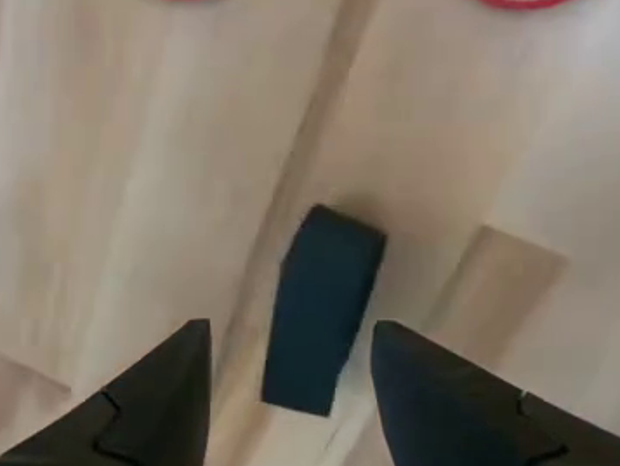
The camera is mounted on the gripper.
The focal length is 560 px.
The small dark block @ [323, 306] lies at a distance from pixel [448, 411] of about 62 mm.
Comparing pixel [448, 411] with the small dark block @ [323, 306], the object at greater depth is the small dark block @ [323, 306].
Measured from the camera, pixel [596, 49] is 126 mm away.
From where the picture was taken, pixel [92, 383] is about 170 mm away.
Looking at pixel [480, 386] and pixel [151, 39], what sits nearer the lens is pixel [480, 386].
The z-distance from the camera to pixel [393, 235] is 144 mm.
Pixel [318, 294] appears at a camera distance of 135 mm.
